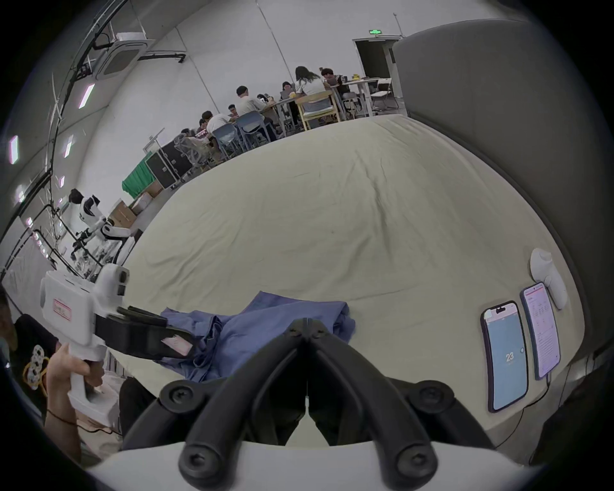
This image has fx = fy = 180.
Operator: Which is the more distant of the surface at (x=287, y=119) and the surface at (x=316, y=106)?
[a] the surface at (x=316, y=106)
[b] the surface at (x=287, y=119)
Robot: b
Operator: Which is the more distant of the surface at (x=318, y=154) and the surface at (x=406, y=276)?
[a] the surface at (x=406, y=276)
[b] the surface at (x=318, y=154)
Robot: b
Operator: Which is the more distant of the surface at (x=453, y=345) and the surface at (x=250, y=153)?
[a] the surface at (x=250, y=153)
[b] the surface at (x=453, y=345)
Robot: a
